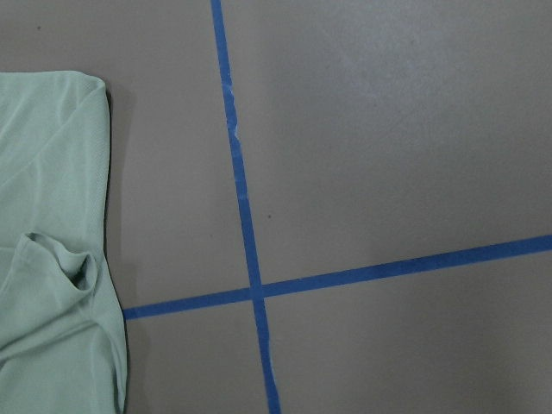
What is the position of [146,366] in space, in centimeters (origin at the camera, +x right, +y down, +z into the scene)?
(-11.2, 13.8, 34.0)

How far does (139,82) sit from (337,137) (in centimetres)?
20.7

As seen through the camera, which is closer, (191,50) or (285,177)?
(285,177)

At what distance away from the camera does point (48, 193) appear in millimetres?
402

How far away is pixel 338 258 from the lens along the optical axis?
0.988ft

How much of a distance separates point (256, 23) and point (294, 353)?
280 millimetres

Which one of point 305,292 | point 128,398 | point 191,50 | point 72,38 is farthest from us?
point 72,38

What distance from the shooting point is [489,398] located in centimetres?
25.9

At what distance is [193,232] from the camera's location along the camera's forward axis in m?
0.344

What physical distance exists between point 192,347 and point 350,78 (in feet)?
0.832

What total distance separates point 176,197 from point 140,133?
78 millimetres

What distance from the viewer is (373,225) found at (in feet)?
0.972

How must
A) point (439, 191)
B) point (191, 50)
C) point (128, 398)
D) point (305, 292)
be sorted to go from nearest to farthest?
point (439, 191), point (305, 292), point (128, 398), point (191, 50)

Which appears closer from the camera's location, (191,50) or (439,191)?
(439,191)

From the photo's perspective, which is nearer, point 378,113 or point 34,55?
point 378,113

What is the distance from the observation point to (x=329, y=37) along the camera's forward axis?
329 millimetres

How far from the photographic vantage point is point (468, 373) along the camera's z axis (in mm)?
265

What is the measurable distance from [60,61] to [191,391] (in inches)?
14.19

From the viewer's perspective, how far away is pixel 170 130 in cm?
36.7

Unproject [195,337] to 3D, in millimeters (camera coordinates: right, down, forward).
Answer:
(-67, 109, 329)

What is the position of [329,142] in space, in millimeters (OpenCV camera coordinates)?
(42, -50, 316)

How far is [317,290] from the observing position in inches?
11.92

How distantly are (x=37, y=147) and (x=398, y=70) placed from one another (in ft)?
1.204
